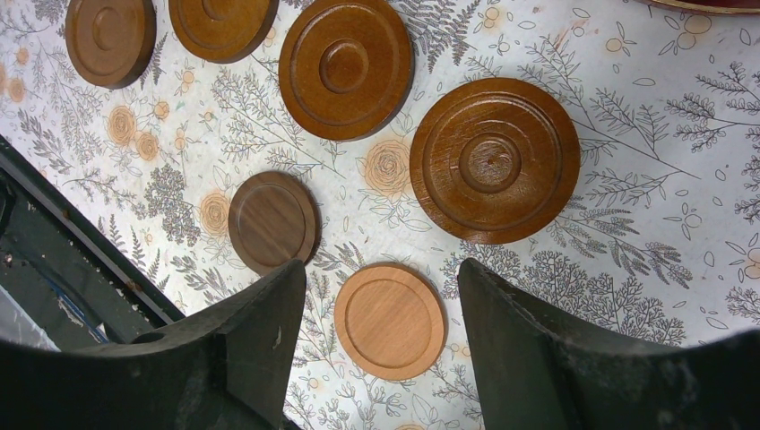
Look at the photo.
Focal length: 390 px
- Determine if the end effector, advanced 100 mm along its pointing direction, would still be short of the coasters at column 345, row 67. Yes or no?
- yes
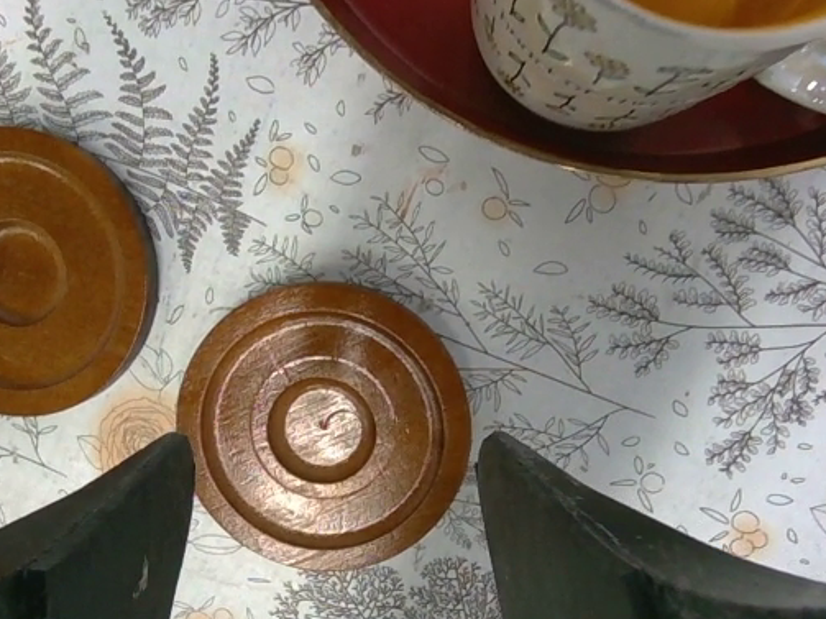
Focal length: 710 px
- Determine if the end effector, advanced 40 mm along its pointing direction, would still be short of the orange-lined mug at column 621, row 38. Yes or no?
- yes
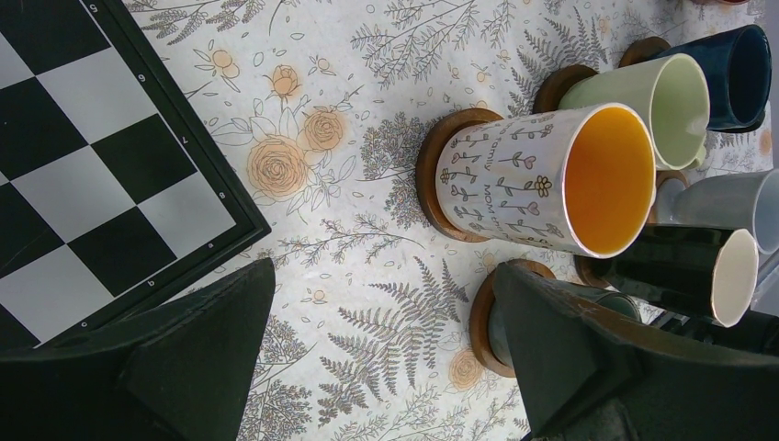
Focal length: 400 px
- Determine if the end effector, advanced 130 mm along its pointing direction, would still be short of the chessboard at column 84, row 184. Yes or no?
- no
